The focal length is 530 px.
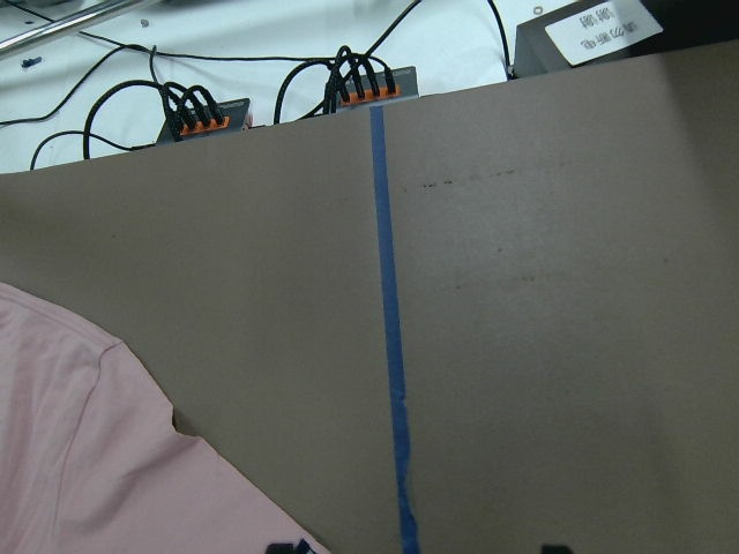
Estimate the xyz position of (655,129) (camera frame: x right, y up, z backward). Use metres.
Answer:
(0.194, 0.100, -0.365)

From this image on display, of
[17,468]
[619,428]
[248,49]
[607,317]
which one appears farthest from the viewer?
[248,49]

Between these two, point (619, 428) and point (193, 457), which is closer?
point (619, 428)

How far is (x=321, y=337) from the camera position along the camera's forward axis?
1.171ft

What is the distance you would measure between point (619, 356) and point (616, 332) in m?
0.01

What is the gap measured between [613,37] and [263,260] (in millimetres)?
339

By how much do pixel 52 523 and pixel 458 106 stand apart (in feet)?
1.32

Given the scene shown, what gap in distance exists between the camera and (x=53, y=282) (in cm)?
41.6

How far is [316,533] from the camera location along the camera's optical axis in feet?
1.03

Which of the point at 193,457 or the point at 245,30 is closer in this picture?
the point at 193,457

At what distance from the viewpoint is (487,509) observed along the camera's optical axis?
0.986ft

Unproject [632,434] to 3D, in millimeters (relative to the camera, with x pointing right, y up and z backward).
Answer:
(147, -90, -300)

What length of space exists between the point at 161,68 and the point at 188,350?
39.6cm

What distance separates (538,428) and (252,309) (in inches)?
7.96

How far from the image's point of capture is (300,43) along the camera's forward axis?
0.59 meters

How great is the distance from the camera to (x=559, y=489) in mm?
297

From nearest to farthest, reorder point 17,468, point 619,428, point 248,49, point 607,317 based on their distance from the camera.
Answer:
point 619,428 < point 607,317 < point 17,468 < point 248,49

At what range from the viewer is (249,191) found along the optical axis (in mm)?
411

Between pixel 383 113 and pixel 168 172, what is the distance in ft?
0.59

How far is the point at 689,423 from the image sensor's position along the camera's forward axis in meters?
0.30

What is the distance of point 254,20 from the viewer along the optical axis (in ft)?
2.02

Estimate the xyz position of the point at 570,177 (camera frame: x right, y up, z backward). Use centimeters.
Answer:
(13.6, 6.7, -36.4)
